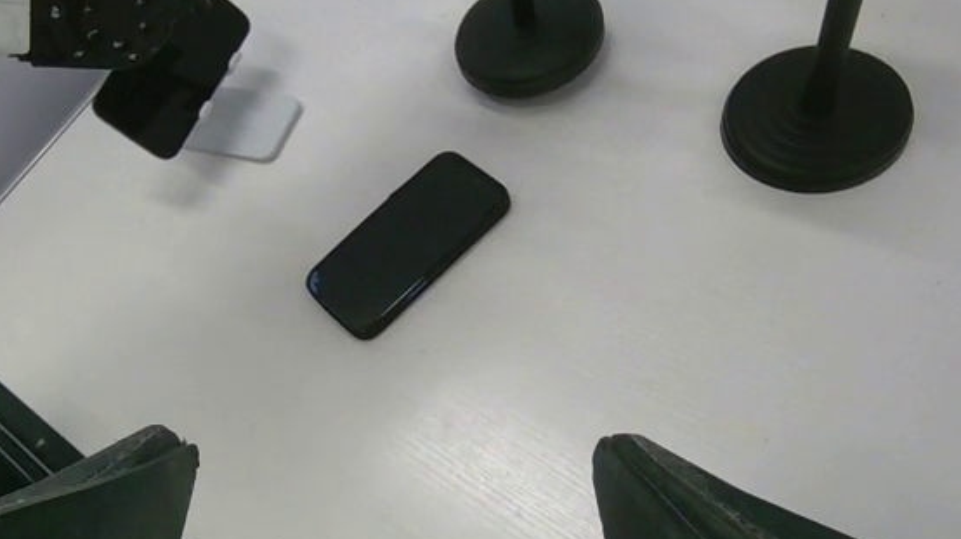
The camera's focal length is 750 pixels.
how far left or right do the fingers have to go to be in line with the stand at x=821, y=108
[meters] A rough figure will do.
Right 0.27 m.

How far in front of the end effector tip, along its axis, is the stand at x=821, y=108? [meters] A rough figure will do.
Approx. 0.34 m.

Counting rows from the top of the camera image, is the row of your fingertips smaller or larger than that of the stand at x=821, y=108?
Larger.

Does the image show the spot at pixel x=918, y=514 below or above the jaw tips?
Below.

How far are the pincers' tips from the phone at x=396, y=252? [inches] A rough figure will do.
Approx. 15 in.

